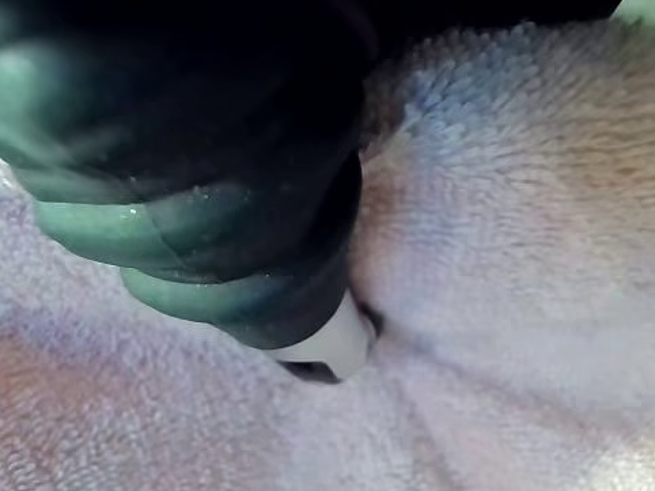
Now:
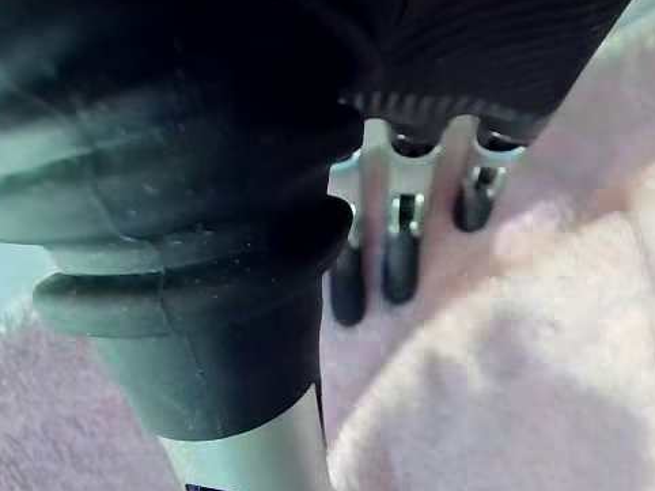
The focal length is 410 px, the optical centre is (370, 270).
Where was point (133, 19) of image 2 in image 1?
on the gripper
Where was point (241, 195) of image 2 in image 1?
on the gripper
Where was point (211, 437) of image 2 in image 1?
on the gripper
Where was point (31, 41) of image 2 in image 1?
on the gripper
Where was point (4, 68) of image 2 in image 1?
on the gripper
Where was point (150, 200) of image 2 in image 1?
on the gripper
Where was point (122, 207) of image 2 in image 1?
on the gripper
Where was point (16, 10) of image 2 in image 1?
on the gripper
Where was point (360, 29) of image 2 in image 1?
on the gripper
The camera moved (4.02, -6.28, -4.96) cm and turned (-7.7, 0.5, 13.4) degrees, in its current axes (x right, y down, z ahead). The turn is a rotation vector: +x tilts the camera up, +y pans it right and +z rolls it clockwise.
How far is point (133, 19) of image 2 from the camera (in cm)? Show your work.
Match in image 1: it moves with the camera, so can't triangulate
Depth by eye ≈ 4.3 cm
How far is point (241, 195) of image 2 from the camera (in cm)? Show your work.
Match in image 1: it moves with the camera, so can't triangulate
Depth by eye ≈ 6.0 cm
